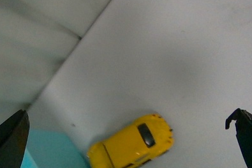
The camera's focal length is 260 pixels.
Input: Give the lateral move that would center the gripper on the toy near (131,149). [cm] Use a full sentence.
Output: In the left-right direction, the toy near (131,149) is displaced from the claw by 2.0 cm to the right.
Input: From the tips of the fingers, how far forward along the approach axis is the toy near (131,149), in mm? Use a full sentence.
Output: The approach depth from the fingertips to the toy near (131,149) is about 107 mm.
